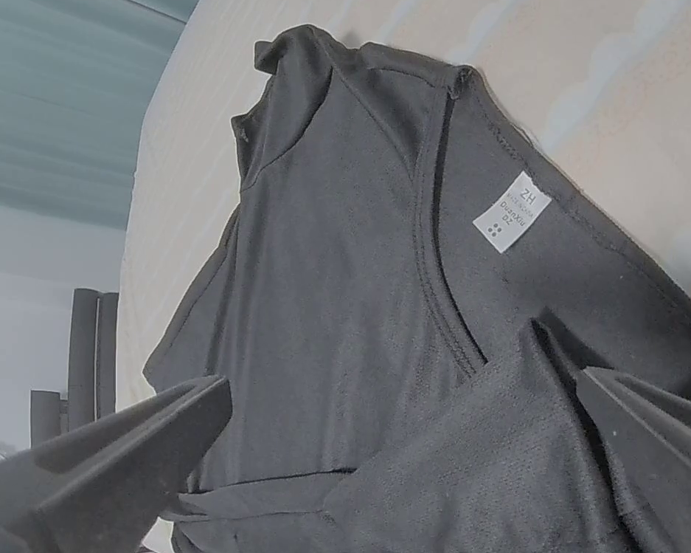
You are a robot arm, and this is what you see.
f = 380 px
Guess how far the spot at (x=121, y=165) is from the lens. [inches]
about 80.7in
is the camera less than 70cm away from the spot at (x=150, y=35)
no
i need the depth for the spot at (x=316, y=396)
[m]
about 0.251m
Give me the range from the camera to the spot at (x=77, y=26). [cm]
about 123.8cm
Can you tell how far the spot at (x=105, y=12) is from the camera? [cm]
about 122.0cm
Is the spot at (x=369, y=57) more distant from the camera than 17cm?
yes
